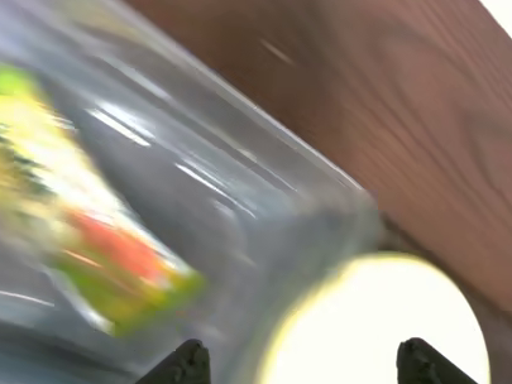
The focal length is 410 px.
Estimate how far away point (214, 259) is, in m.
0.238
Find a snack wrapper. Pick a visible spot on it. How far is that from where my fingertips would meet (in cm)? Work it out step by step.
Where the fingertips would meet: at (296, 360), depth ≈ 9.5 cm
Snack wrapper: at (51, 196), depth ≈ 20.1 cm
Forward = object depth - fingertip depth = 20.1 - 9.5 = 10.6 cm
Right of the fingertips ≈ -12.2 cm
Down from the fingertips ≈ -4.3 cm
Total distance = √(forward² + right² + down²) = √(10.6² + (-12.2)² + (-4.3)²) = 16.7 cm
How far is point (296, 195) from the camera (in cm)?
26.2
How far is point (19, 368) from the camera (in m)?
0.195
